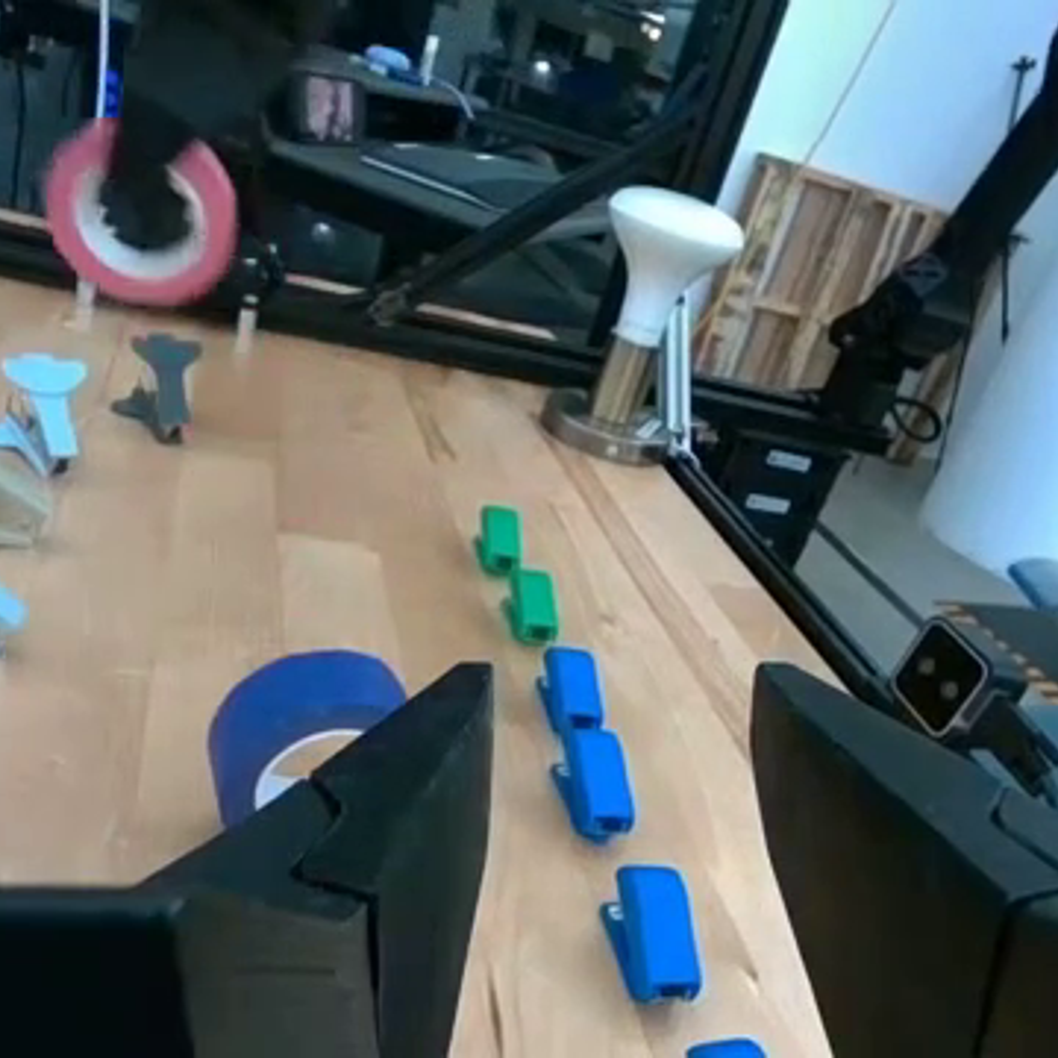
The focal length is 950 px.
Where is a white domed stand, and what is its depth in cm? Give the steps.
Location: (677, 233)
Endpoints: (599, 453), (685, 196)
Size in the image = √((685 − 599)² + (453 − 196)²) = 271 px
Real size ≈ 18.7 cm
Distance from the camera = focal length × real size / size in the image = 950 × 18.7 / 271 = 65.6 cm
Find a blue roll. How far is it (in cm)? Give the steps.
Location: (310, 700)
Endpoints: (212, 772), (372, 656)
Size in the image = √((372 − 212)² + (772 − 656)²) = 198 px
Real size ≈ 5.1 cm
Distance from the camera = focal length × real size / size in the image = 950 × 5.1 / 198 = 24.5 cm
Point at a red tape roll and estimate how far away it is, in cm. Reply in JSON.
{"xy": [148, 277], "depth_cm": 33.6}
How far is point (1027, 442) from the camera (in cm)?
276.7
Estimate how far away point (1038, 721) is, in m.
0.456
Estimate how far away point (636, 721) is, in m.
0.422
